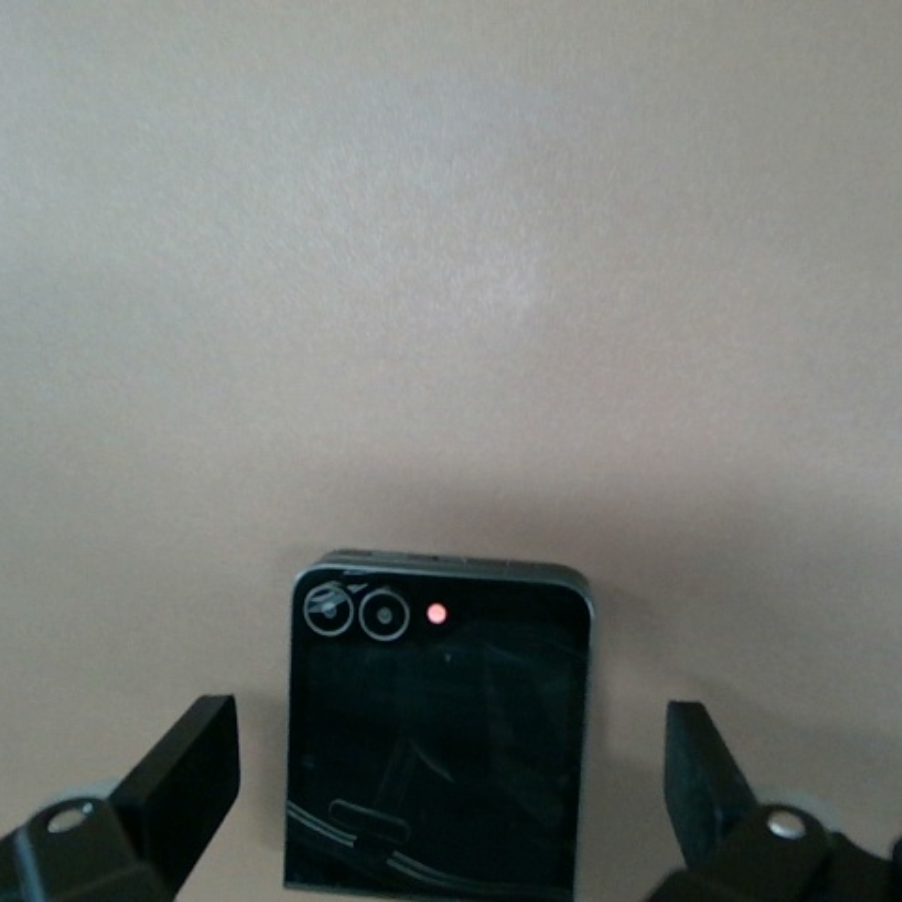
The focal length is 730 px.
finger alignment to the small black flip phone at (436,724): 0.6 cm left and 0.5 cm down
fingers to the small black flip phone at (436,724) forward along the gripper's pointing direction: 0.8 cm
